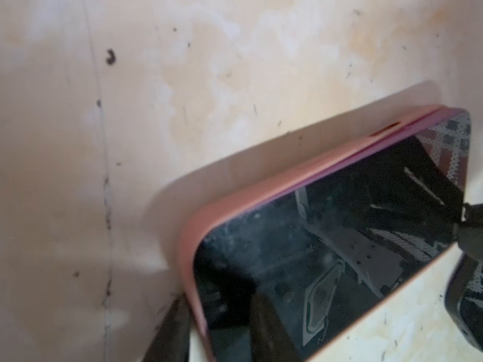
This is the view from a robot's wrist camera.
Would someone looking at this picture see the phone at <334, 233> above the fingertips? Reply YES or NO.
YES

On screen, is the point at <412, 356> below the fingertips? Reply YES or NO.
YES

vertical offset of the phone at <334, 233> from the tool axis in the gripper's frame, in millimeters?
up: 12 millimeters

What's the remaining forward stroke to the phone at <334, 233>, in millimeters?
22 millimeters

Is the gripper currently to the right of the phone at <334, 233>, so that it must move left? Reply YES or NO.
NO

